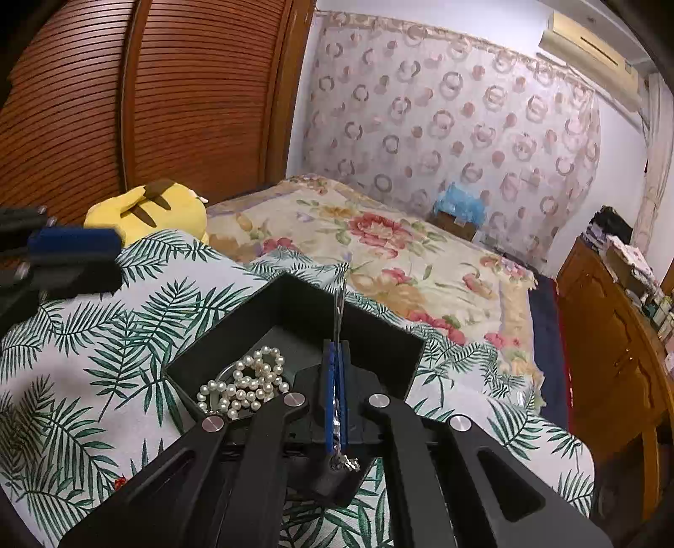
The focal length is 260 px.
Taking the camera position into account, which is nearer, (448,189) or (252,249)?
(252,249)

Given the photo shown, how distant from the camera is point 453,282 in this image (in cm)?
87.4

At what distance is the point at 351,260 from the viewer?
84.7cm

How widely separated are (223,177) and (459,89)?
1.635 meters

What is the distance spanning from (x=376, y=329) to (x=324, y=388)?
0.109 m

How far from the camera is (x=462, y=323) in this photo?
2.285ft

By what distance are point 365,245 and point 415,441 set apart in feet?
3.000

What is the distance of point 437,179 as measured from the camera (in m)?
1.706

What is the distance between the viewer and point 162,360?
0.184 metres

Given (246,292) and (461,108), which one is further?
(461,108)

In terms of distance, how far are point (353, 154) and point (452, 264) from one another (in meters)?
1.357

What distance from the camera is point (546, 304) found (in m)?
0.852

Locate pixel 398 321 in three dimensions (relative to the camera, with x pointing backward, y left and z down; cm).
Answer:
(-65.1, -16.2, 9.6)

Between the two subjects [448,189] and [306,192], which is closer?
[306,192]

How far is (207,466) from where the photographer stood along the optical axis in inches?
1.88

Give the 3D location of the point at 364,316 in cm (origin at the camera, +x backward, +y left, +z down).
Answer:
(-19.1, -2.1, 2.4)

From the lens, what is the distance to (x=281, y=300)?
0.713 ft
